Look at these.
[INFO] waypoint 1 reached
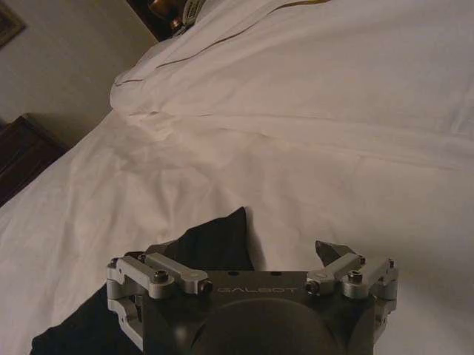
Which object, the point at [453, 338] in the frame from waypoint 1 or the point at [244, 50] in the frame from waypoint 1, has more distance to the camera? point at [244, 50] in the frame from waypoint 1
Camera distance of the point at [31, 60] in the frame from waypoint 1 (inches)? 107.0
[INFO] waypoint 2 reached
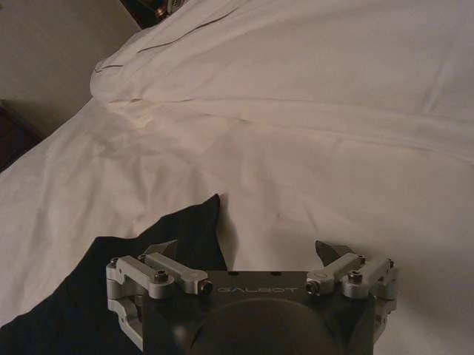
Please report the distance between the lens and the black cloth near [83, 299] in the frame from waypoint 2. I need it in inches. 11.7
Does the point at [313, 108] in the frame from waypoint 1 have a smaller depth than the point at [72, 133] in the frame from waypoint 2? Yes
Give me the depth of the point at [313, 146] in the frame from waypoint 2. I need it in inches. 11.2
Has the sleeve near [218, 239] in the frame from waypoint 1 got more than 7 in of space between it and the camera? Yes
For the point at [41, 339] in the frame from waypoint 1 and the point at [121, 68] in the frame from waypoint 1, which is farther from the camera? point at [121, 68] in the frame from waypoint 1
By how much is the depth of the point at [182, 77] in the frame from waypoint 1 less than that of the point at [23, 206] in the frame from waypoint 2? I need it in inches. 5.9
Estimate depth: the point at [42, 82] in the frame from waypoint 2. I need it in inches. 110.3
